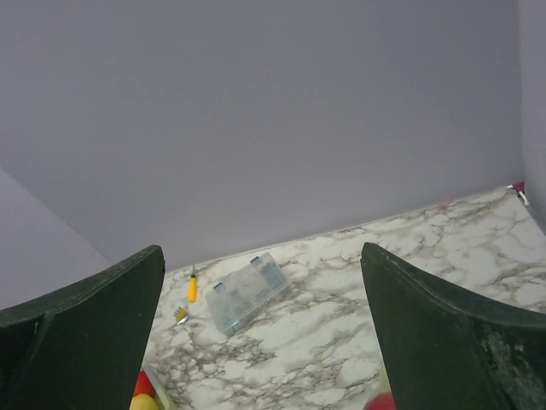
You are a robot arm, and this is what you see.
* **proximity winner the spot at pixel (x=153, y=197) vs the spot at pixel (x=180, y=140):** the spot at pixel (x=180, y=140)
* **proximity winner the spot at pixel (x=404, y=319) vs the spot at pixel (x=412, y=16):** the spot at pixel (x=404, y=319)
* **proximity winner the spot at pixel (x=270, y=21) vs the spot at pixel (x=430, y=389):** the spot at pixel (x=430, y=389)
